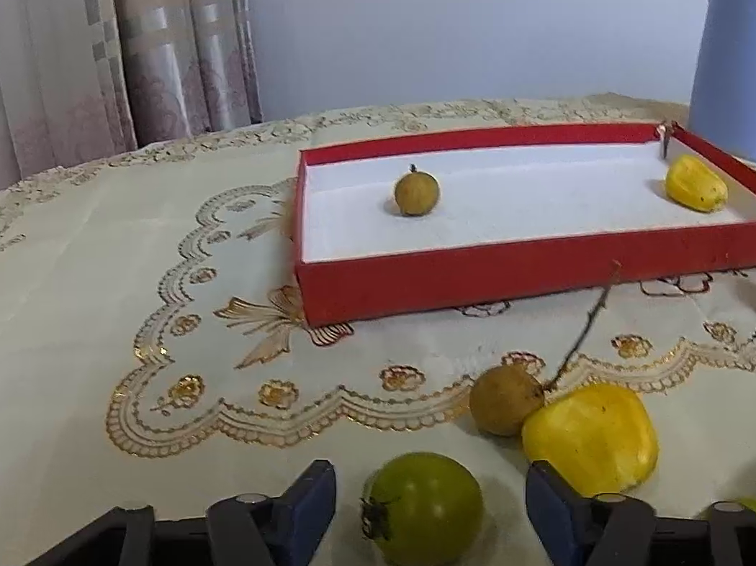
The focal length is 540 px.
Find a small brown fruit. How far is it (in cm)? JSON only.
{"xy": [416, 193], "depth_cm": 33.0}
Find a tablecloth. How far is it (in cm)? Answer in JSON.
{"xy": [40, 311], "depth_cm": 28.2}
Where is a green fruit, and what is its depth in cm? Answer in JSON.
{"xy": [425, 509], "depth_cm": 13.0}
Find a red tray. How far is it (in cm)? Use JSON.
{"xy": [551, 268], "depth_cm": 25.7}
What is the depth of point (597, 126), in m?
0.41
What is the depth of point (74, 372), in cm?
23.3
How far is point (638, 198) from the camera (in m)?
0.36
